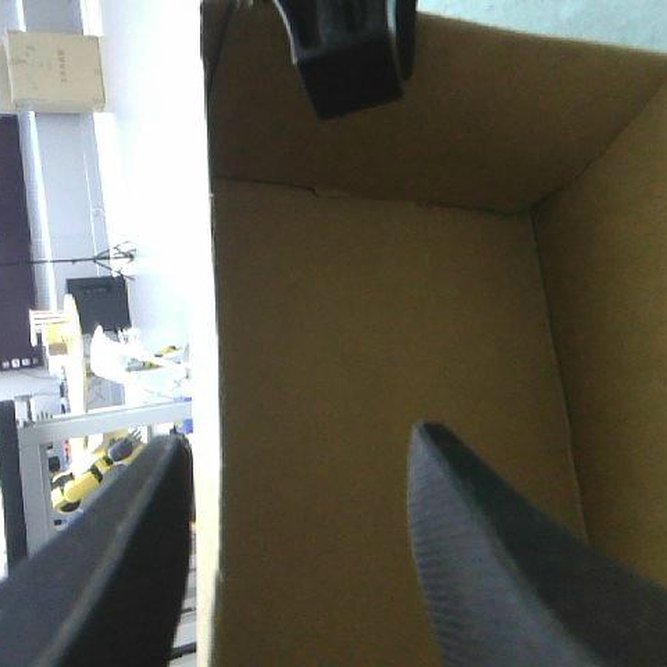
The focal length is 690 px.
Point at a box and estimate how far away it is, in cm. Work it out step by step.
Pixel: (46, 70)
Opposite edges: (50, 34), (50, 111)
Span in the image = 111 − 34 = 77 px
Actual span ≈ 55.1 cm
Distance from the camera = focal length × actual span / span in the image = 690 × 55.1 / 77 = 493.8 cm
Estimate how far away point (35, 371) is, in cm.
508.0
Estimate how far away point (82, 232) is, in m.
5.17
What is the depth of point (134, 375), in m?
3.21
